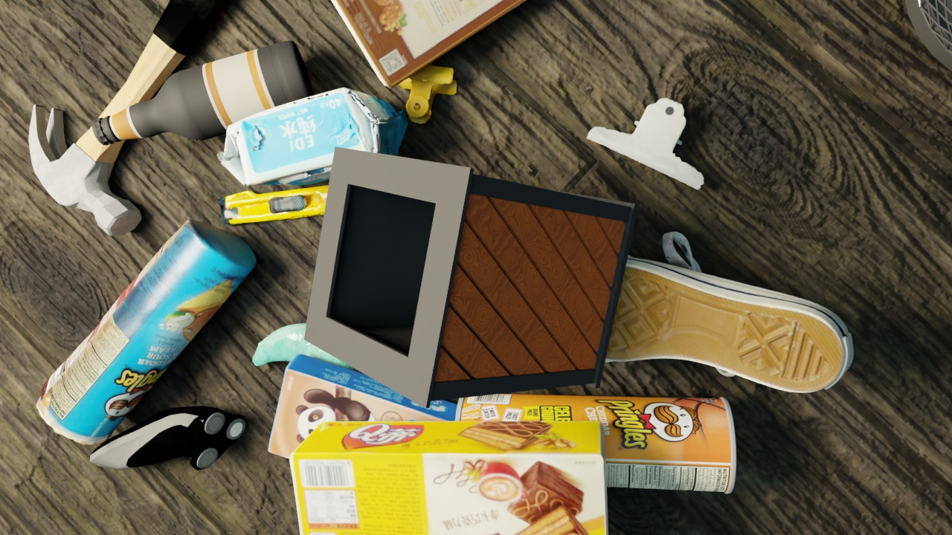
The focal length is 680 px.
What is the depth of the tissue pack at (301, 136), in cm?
57.2
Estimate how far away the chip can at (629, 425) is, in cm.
56.3
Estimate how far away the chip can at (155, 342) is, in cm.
62.4
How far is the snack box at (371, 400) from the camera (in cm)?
59.4
